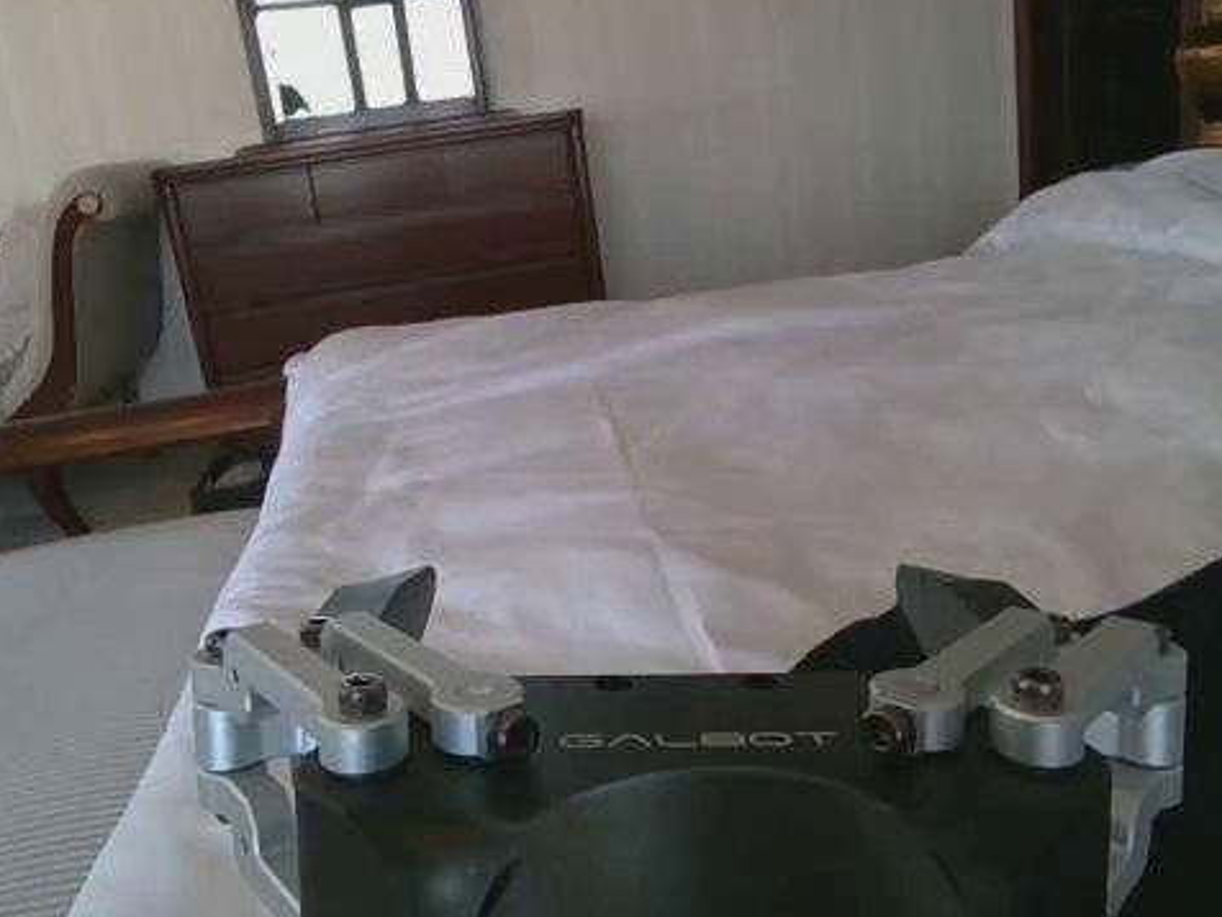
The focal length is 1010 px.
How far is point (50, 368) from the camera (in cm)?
249.2
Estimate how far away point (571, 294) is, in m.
2.92
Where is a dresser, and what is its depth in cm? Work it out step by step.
Location: (309, 240)
Edges: (184, 279), (588, 194)
Size in pixels = sqrt((588 - 184)^2 + (279 - 194)^2) = 413 px
Physical size ≈ 113.0 cm
Depth = focal length * physical size / size in pixels = 1010 * 113.0 / 413 = 276.3 cm
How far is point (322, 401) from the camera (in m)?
1.15
